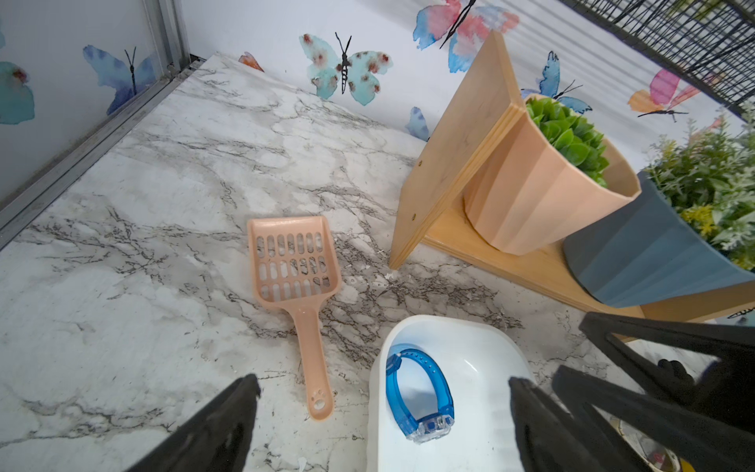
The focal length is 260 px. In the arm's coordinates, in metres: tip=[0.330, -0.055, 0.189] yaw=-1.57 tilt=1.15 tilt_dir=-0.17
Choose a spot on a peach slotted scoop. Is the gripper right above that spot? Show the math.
Peach slotted scoop: pixel (293, 261)
Where the gripper would land: (306, 428)
Error right in the image ~ -0.040 m
Error up in the image ~ 0.148 m
Image right, in the arm's axes = (cos(yaw), sin(yaw)) = (cos(-1.57), sin(-1.57)) = (0.001, -1.000)
Image up, in the arm's axes = (-sin(yaw), cos(yaw)) = (1.000, 0.001)
Move = error right * image right + error up * image up = -0.040 * (0.001, -1.000) + 0.148 * (1.000, 0.001) = (0.148, 0.040) m
Goal = tip + move = (0.330, -0.055) + (0.148, 0.040) = (0.478, -0.015) m
Length of the move = sqrt(0.148**2 + 0.040**2) = 0.153 m
Lined up (within 0.02 m)? 0.153 >= 0.02, so no
